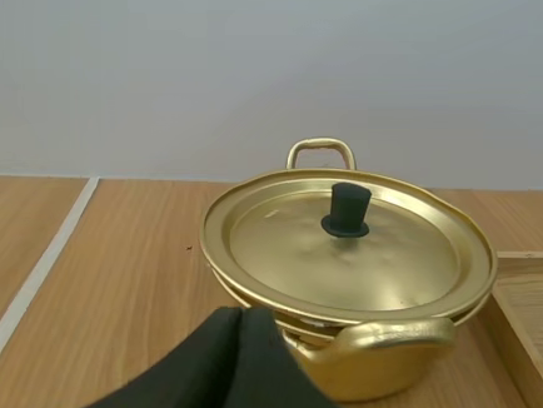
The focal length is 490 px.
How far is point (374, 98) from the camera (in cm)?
45.4
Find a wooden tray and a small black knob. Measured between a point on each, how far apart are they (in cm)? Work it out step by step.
Wooden tray: at (538, 372), depth ≈ 26.8 cm
Small black knob: at (347, 210), depth ≈ 27.0 cm
Difference across the image ≈ 13.9 cm
Depth difference = 27.0 - 26.8 = 0.2 cm
Straight-line distance = √(difference across the image² + depth difference²) = √(13.9² + 0.2²) = 13.9 cm
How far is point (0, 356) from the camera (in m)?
0.28
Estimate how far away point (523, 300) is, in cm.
34.5
